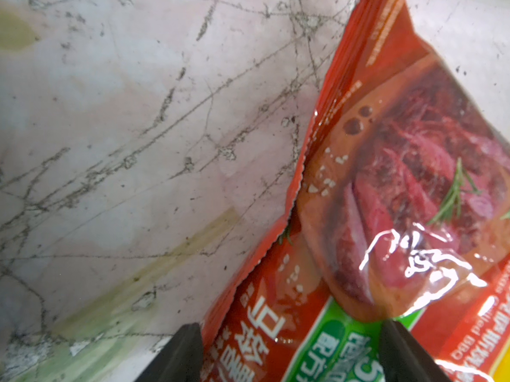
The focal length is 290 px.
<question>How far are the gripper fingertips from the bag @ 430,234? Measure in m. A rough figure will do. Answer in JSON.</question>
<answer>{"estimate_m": 0.06}</answer>
